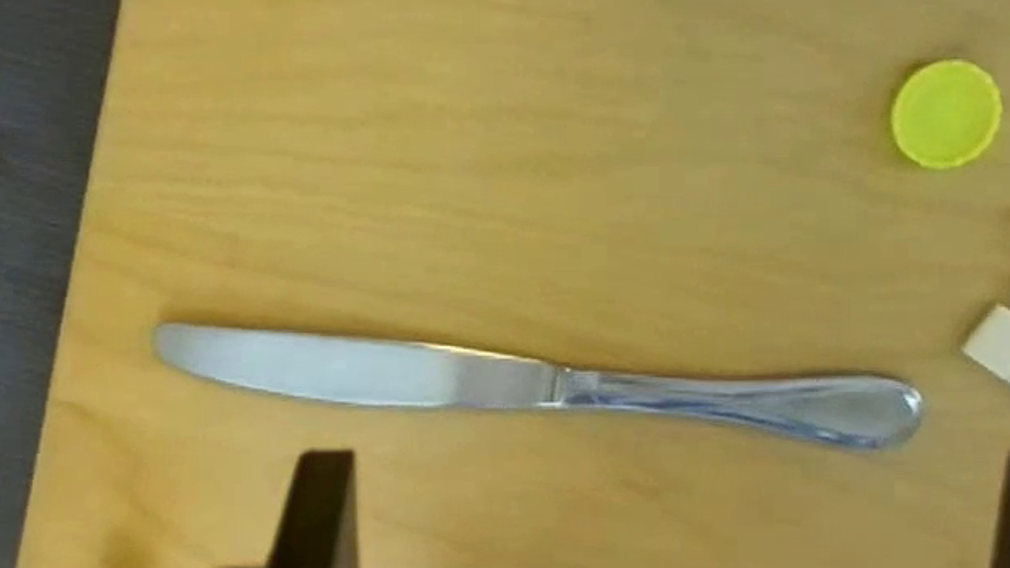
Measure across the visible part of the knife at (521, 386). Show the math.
Actual size: about 24.9 cm
Edge pixels: (160, 359), (922, 416)
Apparent size = sqrt((922 - 160)^2 + (416 - 359)^2) = 764 px
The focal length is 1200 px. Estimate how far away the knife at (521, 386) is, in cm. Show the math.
Distance from the camera = focal length * actual size / apparent size = 1200 * 24.9 / 764 = 39.1 cm
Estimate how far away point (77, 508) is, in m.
0.41
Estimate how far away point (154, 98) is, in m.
0.37
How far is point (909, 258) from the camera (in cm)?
38.0
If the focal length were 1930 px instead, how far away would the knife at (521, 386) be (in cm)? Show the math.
Distance from the camera = focal length * actual size / apparent size = 1930 * 24.9 / 764 = 62.9 cm
